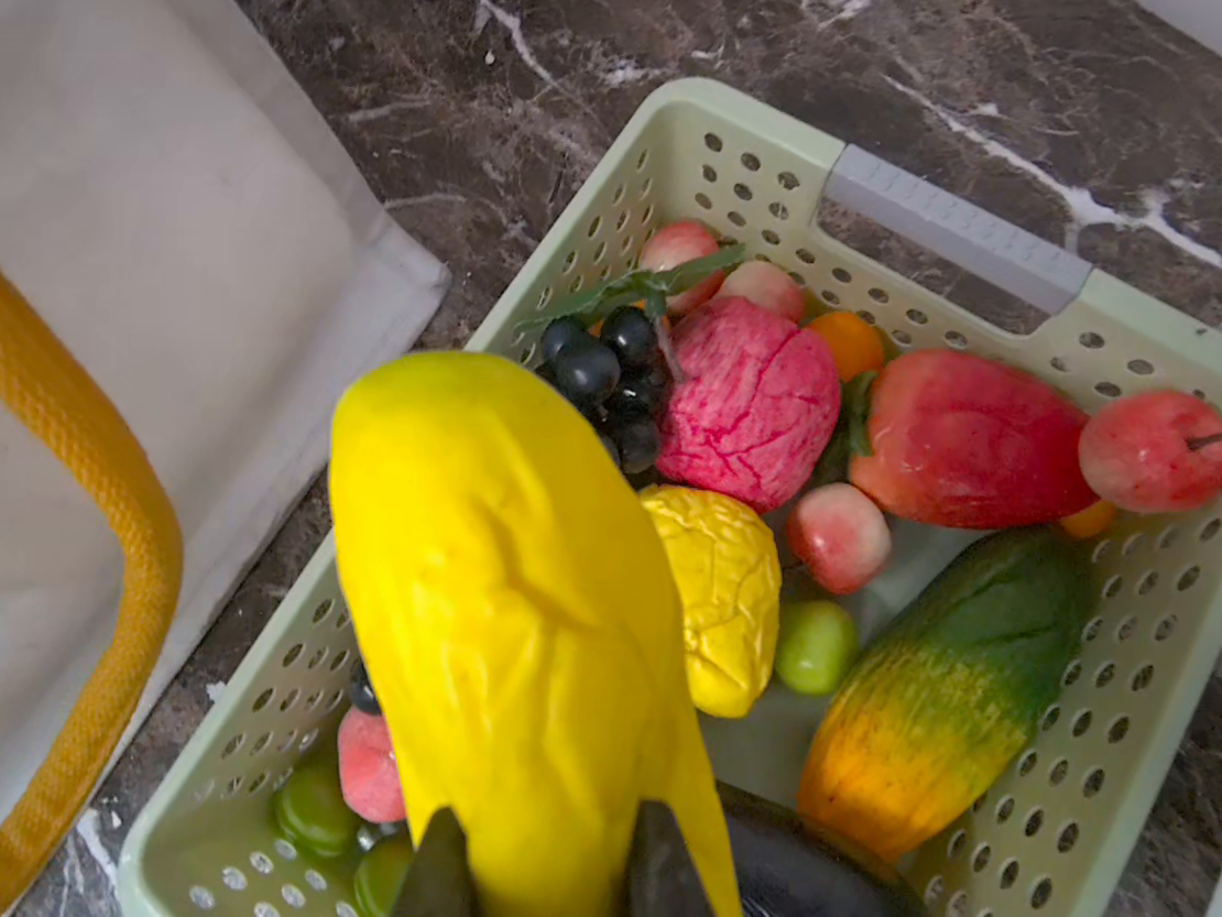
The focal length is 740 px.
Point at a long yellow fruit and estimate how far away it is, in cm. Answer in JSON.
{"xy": [505, 575], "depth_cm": 8.1}
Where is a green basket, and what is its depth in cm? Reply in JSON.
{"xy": [241, 914], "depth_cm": 22.3}
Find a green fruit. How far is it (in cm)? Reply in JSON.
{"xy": [814, 653], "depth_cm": 24.6}
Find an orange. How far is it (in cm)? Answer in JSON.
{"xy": [858, 350], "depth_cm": 27.3}
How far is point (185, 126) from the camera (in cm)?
20.9
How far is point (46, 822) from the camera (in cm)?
16.6
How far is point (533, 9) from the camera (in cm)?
37.5
